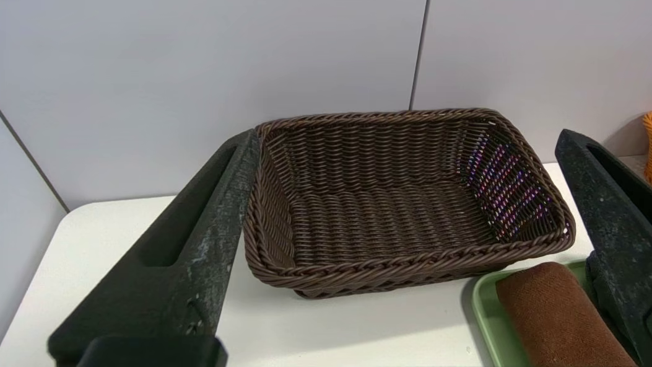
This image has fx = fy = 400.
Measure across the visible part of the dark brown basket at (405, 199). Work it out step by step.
Physical size ≈ 18.6 cm
Edges: (395, 113), (414, 284)
Apparent size = √((414 - 395)² + (284 - 113)²) = 172 px
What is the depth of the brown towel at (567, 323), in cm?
35.6
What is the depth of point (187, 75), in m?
0.388
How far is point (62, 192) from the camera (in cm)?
45.3
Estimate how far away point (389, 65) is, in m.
0.424
